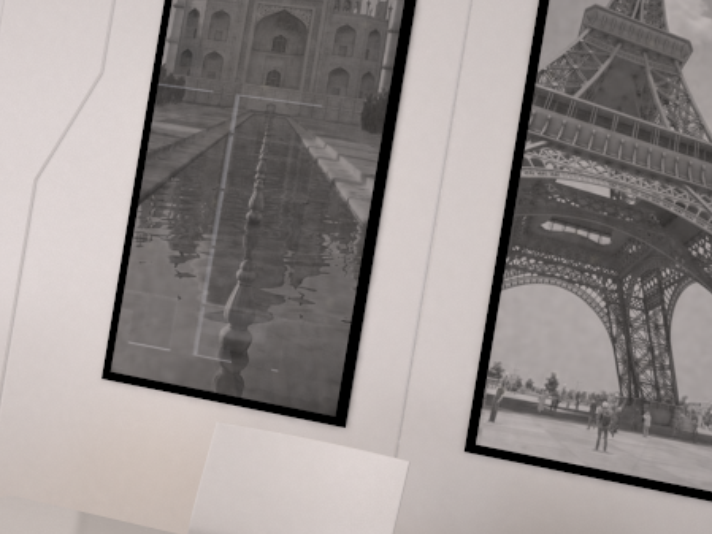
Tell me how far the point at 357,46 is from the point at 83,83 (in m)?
0.89

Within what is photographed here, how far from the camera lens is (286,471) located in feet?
10.8

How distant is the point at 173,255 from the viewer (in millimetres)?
4257

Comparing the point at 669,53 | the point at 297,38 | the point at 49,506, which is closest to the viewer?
the point at 49,506

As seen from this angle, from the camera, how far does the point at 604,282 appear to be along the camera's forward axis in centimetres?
393

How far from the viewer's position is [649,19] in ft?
12.9

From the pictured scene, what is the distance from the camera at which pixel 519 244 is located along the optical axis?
3996 mm

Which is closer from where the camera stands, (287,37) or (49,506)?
(49,506)

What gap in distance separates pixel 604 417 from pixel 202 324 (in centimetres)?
122

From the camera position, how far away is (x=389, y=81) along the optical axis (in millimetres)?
4108

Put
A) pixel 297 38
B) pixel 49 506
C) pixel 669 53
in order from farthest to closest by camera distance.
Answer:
pixel 297 38 > pixel 669 53 > pixel 49 506

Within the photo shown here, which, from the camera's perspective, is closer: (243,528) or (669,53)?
(243,528)

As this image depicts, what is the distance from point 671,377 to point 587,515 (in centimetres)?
45

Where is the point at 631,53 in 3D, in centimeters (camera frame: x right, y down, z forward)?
(77, -60, 394)

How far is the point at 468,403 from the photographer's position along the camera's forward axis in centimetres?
403

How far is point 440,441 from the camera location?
4052 millimetres

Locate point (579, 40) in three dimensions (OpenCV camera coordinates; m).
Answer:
(0.63, -0.64, 3.97)

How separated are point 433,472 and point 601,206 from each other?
896 mm

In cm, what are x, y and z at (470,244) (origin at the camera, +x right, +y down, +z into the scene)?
(33, -6, 405)

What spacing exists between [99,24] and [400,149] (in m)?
1.05

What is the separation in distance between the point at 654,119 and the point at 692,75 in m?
0.16

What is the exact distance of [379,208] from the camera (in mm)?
4109
